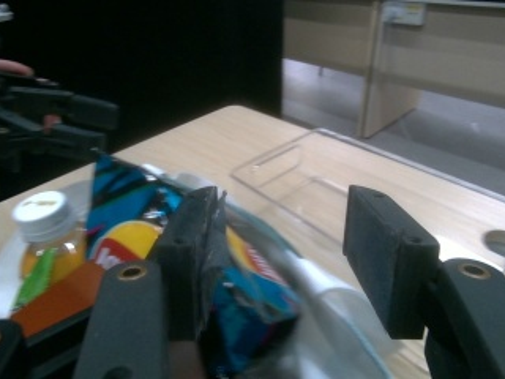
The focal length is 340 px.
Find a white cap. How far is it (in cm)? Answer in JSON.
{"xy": [44, 215], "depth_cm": 19.7}
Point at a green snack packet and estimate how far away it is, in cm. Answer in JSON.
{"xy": [37, 280], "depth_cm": 20.1}
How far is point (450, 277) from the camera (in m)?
0.064
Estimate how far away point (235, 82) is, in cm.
156.8
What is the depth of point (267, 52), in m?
1.408
